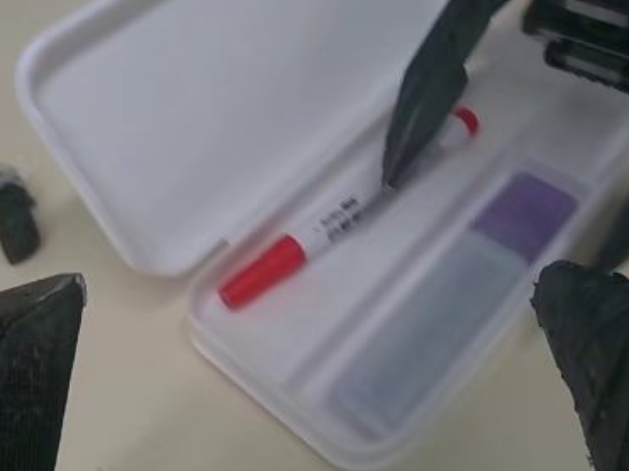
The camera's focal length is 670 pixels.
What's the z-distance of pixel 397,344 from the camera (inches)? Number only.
9.0

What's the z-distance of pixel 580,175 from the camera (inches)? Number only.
10.6

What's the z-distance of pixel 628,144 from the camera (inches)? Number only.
11.0

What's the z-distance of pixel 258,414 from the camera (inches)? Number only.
8.4

